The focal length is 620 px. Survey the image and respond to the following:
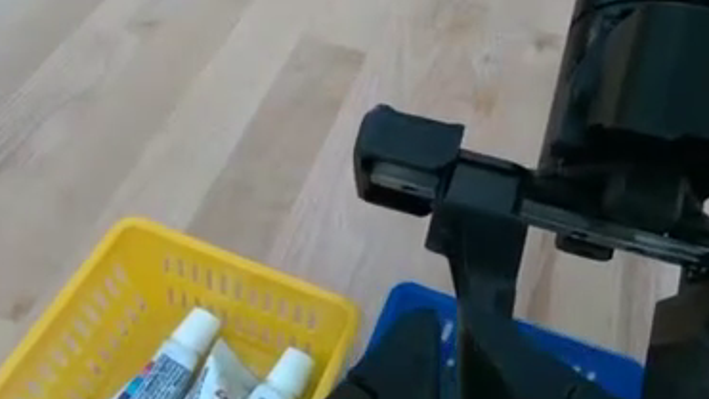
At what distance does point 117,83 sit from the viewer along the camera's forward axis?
40.2 centimetres

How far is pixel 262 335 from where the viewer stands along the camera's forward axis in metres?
0.29

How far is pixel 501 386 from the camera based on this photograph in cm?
7.5

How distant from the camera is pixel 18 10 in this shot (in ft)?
1.43

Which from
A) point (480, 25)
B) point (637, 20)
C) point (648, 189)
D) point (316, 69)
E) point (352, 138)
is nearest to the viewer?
point (637, 20)

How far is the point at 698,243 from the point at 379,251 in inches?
6.93

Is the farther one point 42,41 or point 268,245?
point 42,41

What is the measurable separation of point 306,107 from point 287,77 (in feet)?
0.10

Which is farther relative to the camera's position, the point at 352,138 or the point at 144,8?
the point at 144,8

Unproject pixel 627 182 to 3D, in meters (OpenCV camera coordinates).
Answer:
(0.082, -0.005, 0.182)

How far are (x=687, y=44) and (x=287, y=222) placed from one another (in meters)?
0.24

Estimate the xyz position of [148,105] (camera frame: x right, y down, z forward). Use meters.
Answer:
(-0.127, -0.058, 0.391)

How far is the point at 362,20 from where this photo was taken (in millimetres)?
457

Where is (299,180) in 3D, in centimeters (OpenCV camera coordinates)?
(-3.2, -1.1, 36.4)

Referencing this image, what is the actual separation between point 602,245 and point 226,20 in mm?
329

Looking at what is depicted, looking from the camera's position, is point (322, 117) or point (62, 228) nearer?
point (62, 228)

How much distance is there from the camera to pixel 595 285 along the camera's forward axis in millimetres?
334

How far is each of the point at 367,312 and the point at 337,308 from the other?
6.4cm

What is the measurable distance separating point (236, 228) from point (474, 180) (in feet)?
0.59

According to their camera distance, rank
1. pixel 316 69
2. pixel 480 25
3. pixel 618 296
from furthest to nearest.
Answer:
1. pixel 480 25
2. pixel 316 69
3. pixel 618 296

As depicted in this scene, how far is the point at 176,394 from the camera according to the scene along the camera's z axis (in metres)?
0.27

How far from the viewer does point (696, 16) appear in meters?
0.14

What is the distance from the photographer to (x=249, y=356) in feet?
0.96
